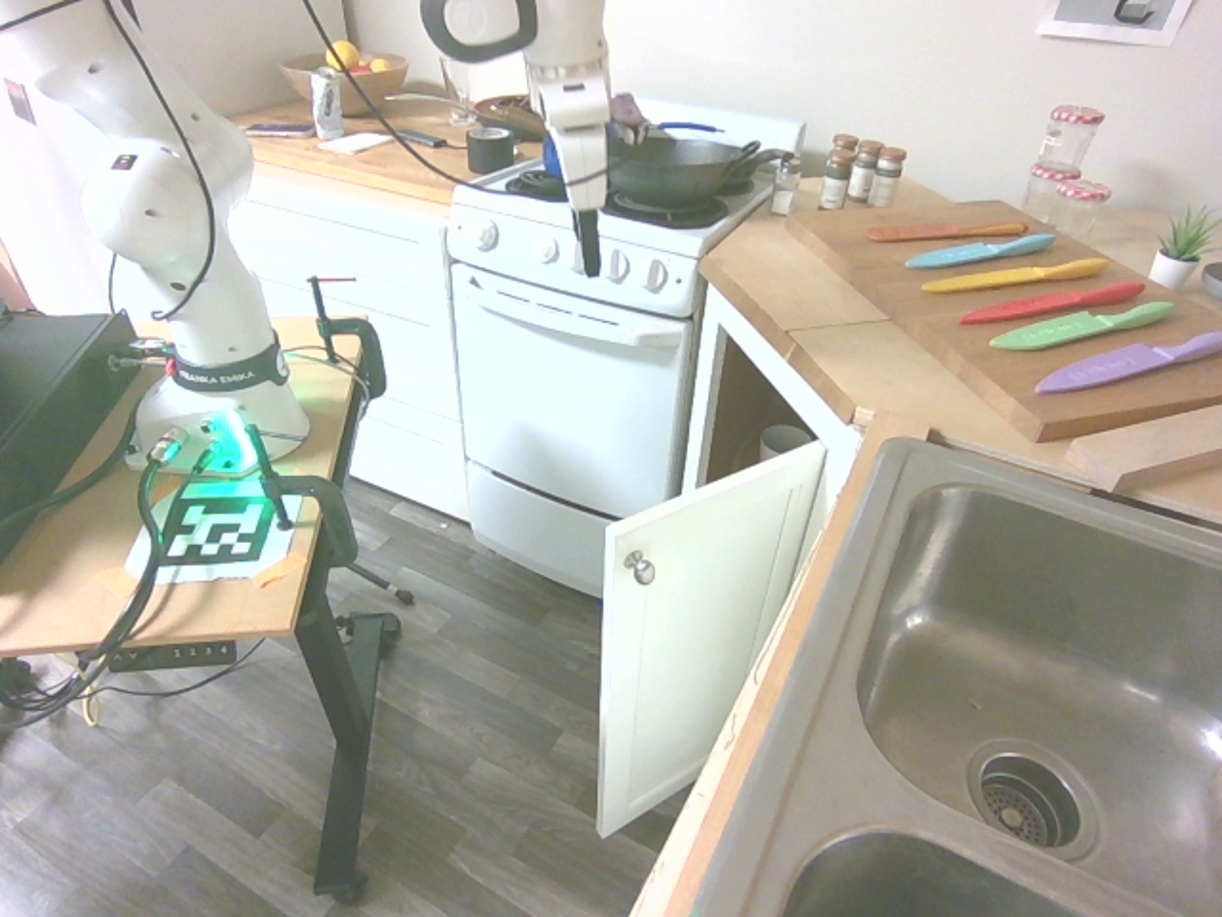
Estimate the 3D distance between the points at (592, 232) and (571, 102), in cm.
14.5
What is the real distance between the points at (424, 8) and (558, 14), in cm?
12.4
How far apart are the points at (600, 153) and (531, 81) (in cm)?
10.8
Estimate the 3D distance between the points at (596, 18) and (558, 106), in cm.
9.5
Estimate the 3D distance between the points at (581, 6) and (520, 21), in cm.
6.1
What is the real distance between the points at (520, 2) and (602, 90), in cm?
10.6
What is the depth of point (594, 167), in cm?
75.2
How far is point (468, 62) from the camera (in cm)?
73.2
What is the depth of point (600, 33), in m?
0.746
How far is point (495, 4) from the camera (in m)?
0.690
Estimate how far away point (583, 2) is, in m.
0.710
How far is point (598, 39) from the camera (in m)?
0.744
